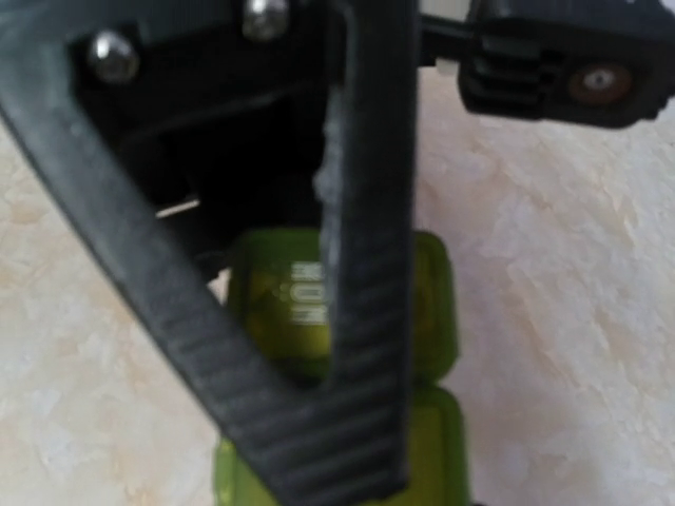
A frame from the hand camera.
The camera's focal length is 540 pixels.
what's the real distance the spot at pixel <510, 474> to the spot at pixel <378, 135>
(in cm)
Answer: 20.4 cm
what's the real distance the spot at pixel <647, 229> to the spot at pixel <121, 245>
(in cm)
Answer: 35.9 cm
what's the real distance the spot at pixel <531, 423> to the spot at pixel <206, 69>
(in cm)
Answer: 22.5 cm
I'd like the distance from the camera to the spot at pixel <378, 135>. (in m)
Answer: 0.067 m
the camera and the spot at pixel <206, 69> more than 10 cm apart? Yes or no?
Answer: no
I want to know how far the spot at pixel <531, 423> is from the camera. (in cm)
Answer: 23.7 cm
